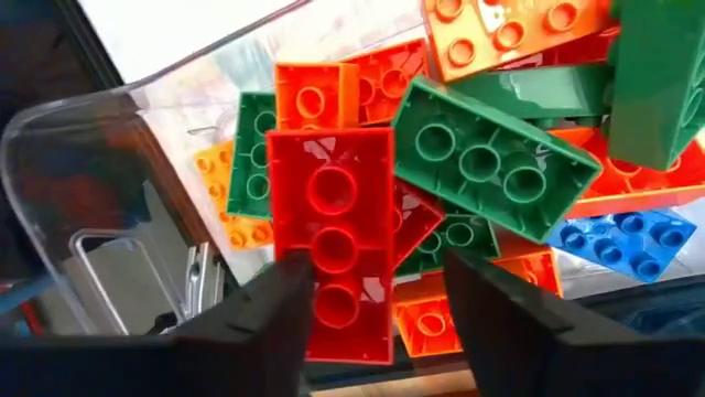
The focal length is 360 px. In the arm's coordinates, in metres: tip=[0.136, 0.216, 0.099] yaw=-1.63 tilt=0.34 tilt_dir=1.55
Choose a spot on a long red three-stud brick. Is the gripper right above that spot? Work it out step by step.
Long red three-stud brick: pixel (334, 238)
Going straight down, the gripper lands at: (387, 261)
Offset right in the picture ≈ -0.011 m
Offset up in the picture ≈ 0.013 m
Picture right, in the arm's axes = (cos(yaw), sin(yaw)) = (cos(-1.63), sin(-1.63)) = (-0.059, -0.998)
Picture up, in the arm's axes = (-sin(yaw), cos(yaw)) = (0.998, -0.059)
Move = offset right × picture right + offset up × picture up = -0.011 × (-0.059, -0.998) + 0.013 × (0.998, -0.059) = (0.014, 0.010) m
Goal = tip + move = (0.136, 0.216) + (0.014, 0.010) = (0.150, 0.226) m
Length of the move = √(0.014² + 0.010²) = 0.017 m
Lined up (within 0.02 m)? 0.017 < 0.02, so yes
